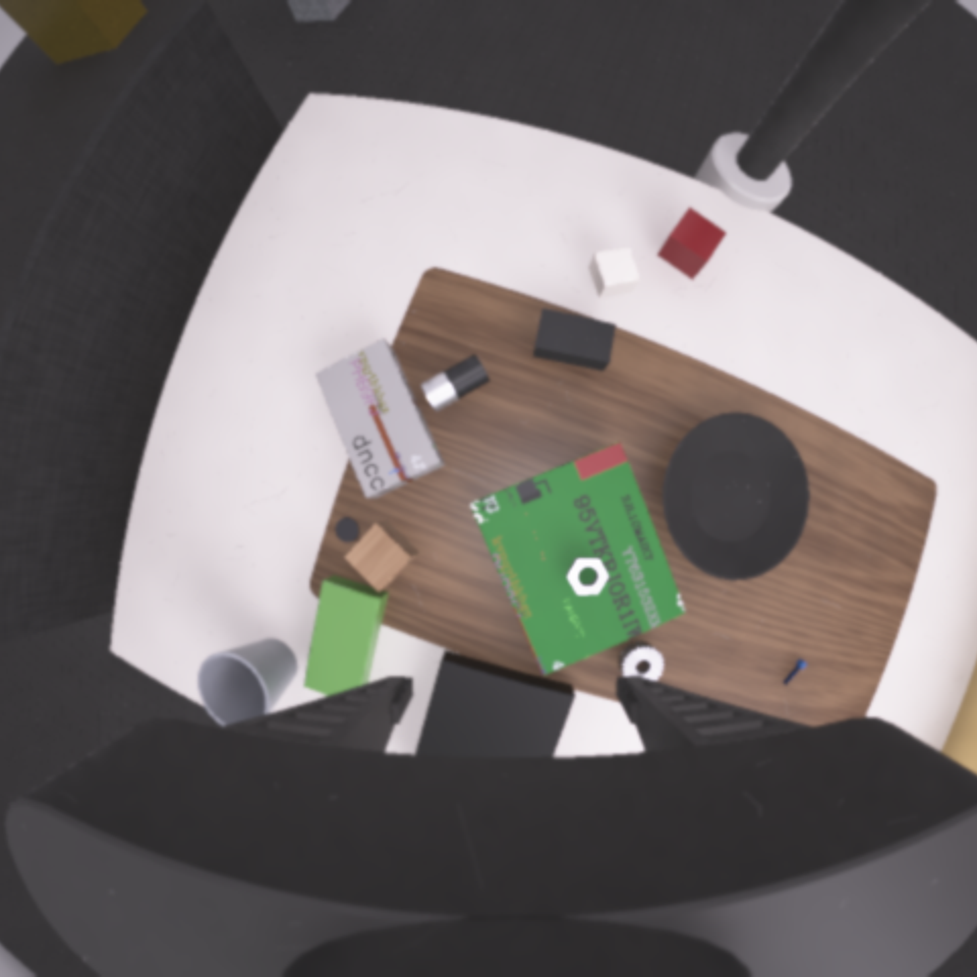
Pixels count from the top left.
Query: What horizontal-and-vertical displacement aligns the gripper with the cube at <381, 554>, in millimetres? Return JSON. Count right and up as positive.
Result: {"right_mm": -100, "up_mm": 4}
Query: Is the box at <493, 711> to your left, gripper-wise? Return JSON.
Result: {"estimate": true}
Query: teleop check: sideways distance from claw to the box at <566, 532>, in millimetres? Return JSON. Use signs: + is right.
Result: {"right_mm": 39}
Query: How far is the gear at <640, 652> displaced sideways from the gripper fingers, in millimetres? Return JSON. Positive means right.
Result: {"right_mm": 102}
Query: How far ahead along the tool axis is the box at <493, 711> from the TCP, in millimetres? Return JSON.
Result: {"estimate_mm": 255}
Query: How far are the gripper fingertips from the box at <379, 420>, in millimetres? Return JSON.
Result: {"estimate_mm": 291}
